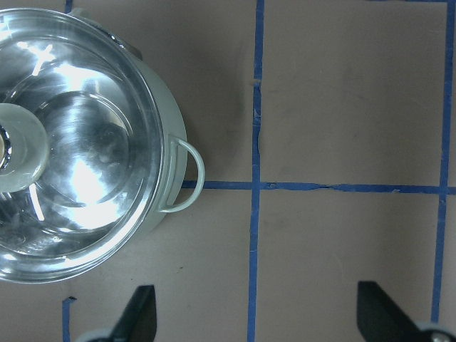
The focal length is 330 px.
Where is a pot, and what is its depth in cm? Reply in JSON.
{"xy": [95, 147], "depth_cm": 36.5}
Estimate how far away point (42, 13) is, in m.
0.284
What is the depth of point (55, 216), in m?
0.357
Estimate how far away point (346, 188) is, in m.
0.414
